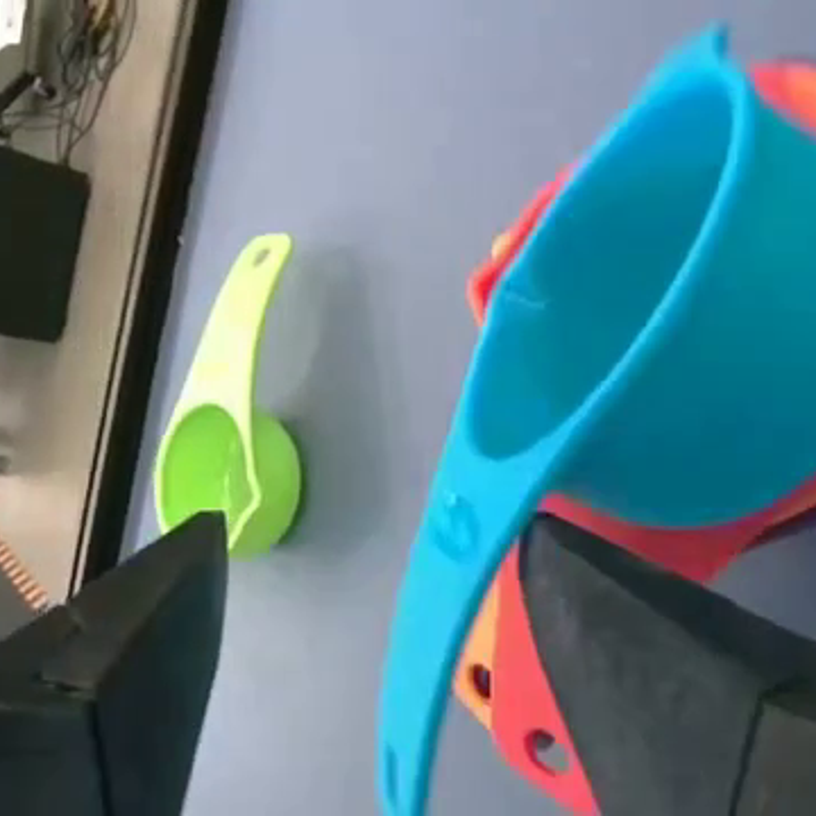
The separation between the fingertips and the blue cup at pixel (692,352) measures 5.2 centimeters.
